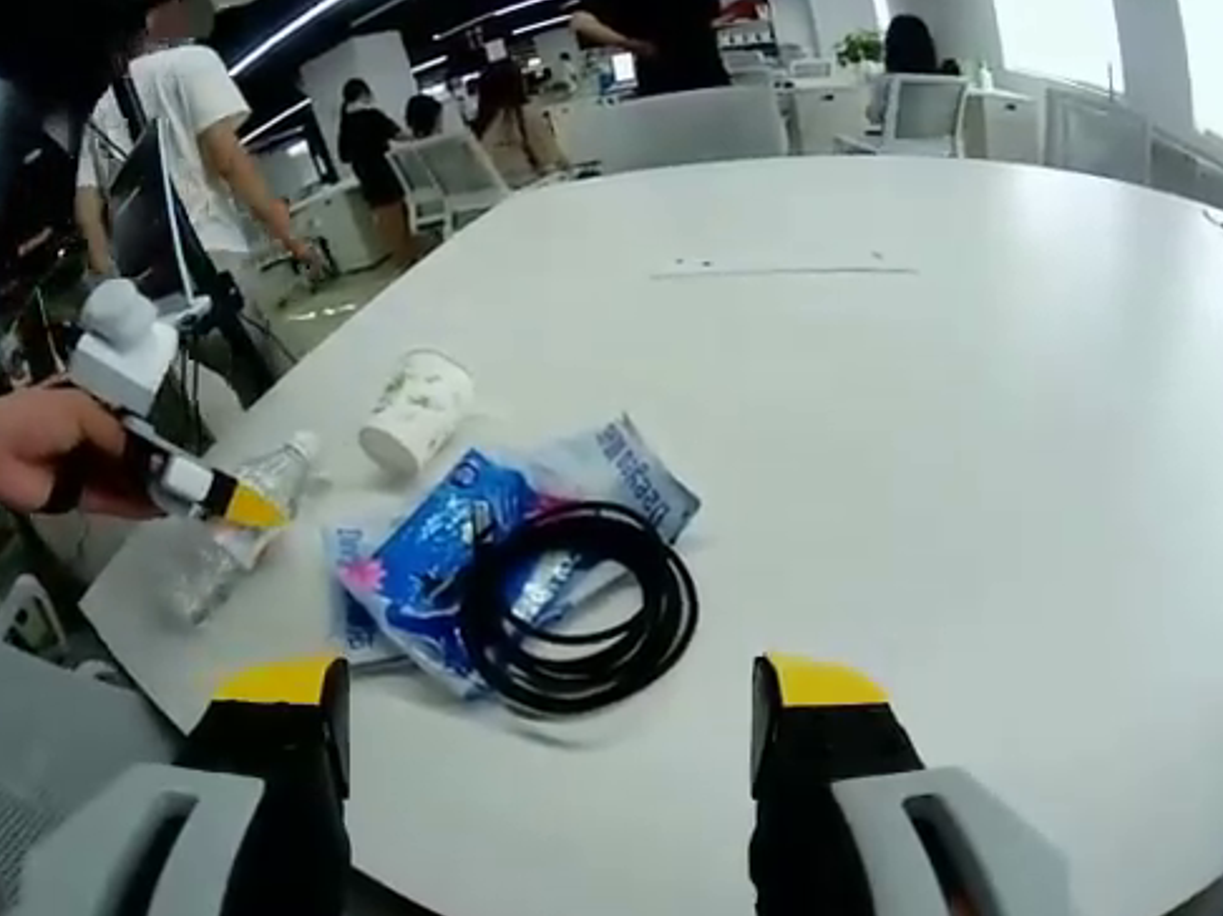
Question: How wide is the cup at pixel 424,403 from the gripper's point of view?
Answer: 6.0 centimeters

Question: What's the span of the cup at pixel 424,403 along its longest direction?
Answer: 9.8 centimeters

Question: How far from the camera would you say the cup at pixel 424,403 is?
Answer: 38.1 centimeters

